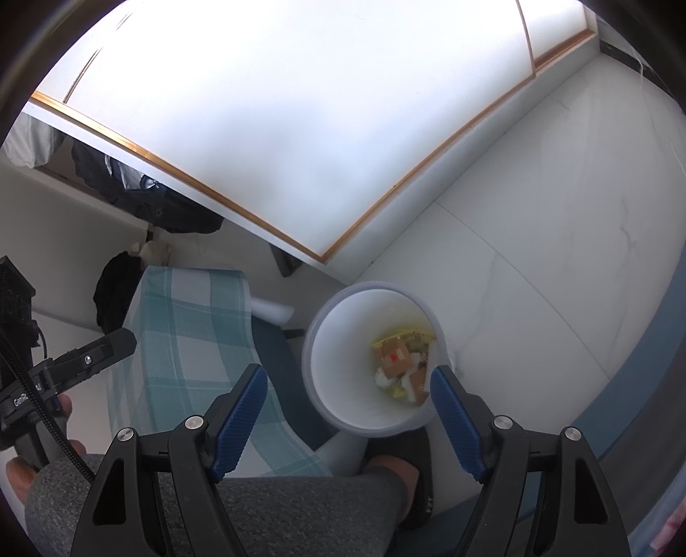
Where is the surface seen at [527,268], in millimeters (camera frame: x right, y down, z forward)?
(346, -58, 432)

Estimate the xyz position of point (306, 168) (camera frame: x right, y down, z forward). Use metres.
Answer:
(-0.066, -0.197, 0.363)

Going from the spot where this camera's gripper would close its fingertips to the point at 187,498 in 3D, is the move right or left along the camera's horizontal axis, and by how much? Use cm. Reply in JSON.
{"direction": "left", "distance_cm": 4.0}

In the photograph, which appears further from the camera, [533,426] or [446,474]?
[446,474]

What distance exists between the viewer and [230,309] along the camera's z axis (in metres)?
0.432

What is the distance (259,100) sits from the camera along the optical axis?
0.248 metres

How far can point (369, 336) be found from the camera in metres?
0.471

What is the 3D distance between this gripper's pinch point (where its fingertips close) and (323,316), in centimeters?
24.0

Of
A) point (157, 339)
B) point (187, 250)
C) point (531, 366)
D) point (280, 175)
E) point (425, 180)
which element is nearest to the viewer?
point (157, 339)

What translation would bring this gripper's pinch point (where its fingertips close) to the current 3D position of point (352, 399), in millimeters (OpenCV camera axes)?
(2, 124, 268)

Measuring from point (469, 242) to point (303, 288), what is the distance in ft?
1.453

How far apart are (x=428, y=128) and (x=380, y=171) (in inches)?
5.21

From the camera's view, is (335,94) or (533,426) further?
(533,426)

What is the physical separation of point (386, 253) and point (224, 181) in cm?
39.8

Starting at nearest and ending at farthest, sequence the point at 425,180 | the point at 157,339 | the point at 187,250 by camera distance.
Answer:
the point at 157,339 → the point at 425,180 → the point at 187,250

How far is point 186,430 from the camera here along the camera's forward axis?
0.209 ft

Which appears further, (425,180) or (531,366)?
(425,180)

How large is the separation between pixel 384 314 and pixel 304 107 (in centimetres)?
34.2

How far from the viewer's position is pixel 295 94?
0.263 metres

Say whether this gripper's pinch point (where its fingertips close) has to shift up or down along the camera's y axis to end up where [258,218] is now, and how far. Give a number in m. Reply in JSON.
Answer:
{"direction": "up", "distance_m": 0.162}

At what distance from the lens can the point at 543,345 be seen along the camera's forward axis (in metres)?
0.384

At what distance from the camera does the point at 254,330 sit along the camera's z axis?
473 millimetres

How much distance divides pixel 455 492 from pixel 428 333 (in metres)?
0.332

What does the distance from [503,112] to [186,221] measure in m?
0.762

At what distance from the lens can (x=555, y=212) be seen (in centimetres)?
41.5

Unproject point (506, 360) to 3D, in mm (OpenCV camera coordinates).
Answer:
(288, 114, 415)

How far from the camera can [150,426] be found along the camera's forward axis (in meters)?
0.226
